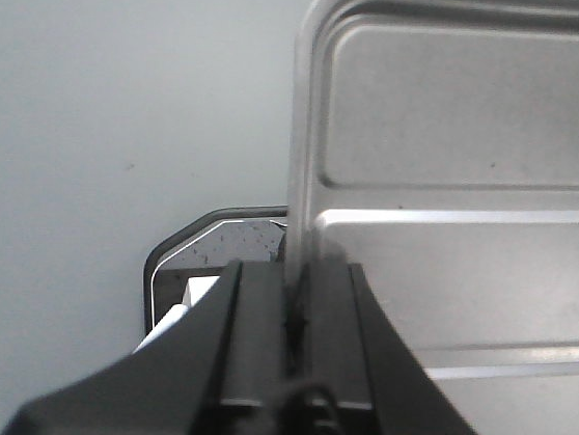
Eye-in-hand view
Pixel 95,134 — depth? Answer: Depth: 85.1 cm.
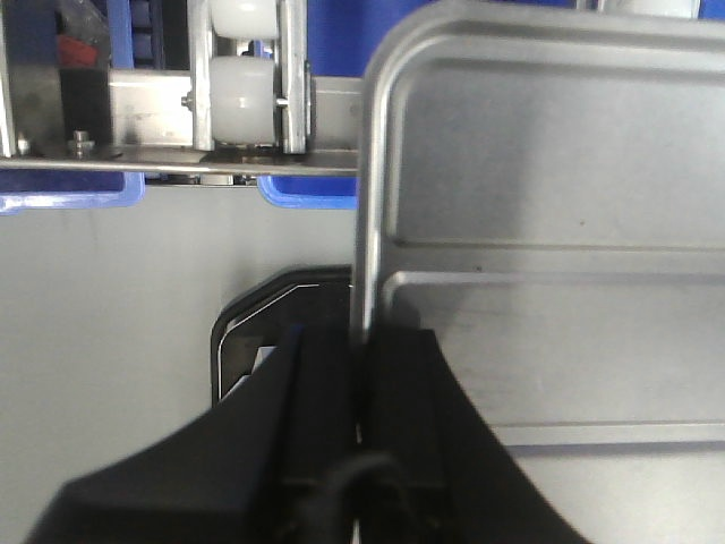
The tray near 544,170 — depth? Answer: Depth: 12.8 cm.
